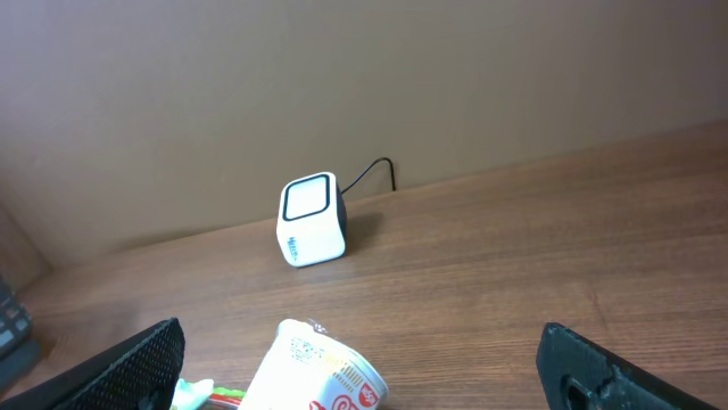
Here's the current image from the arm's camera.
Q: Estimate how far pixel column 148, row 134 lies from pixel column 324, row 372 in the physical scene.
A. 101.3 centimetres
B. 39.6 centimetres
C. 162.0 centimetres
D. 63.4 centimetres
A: D. 63.4 centimetres
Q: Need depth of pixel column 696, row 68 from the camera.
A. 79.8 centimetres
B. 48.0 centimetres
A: B. 48.0 centimetres
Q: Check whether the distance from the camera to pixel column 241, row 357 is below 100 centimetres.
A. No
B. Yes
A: B. Yes
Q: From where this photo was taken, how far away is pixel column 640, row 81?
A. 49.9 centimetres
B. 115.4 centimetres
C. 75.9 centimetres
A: A. 49.9 centimetres
